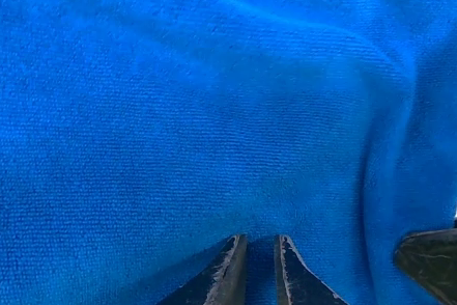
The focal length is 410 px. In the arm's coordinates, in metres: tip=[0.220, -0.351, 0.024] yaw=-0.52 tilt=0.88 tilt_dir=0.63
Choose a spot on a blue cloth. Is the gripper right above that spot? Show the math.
Blue cloth: pixel (169, 88)
Where the gripper would land: (258, 240)
Gap right in the picture ≈ -0.032 m
Gap up in the picture ≈ 0.053 m
Picture right, in the arm's axes = (cos(yaw), sin(yaw)) = (cos(-0.52), sin(-0.52)) = (0.868, -0.497)
Picture up, in the arm's axes = (-sin(yaw), cos(yaw)) = (0.497, 0.868)
Move = gap right * picture right + gap up * picture up = -0.032 * (0.868, -0.497) + 0.053 * (0.497, 0.868) = (-0.001, 0.062) m
Goal = tip + move = (0.220, -0.351) + (-0.001, 0.062) = (0.219, -0.289) m
Length of the move = sqrt((-0.001)^2 + 0.062^2) = 0.062 m
Lined up (within 0.02 m)? 0.062 >= 0.02, so no
